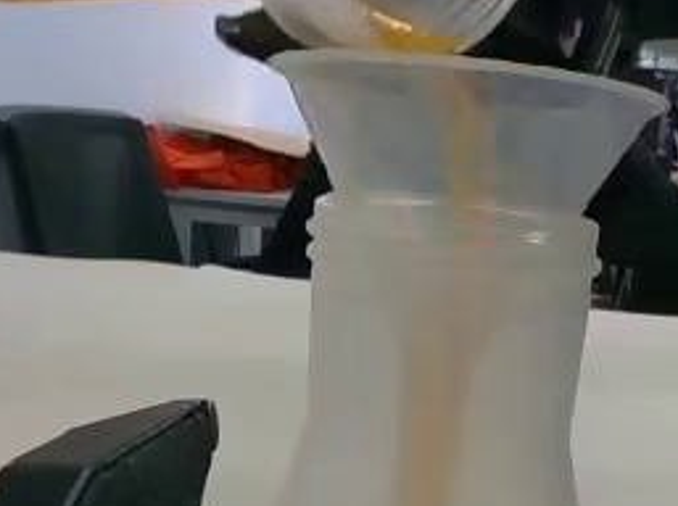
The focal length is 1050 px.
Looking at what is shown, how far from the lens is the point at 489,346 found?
5.54 inches

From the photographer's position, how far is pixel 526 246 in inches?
5.44

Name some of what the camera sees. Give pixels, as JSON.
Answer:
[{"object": "small clear funnel", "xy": [447, 112]}]

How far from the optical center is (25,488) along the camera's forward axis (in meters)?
0.07

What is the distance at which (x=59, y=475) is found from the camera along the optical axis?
7.5 centimetres

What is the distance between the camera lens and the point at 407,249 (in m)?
0.14

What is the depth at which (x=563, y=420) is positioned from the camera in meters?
0.15
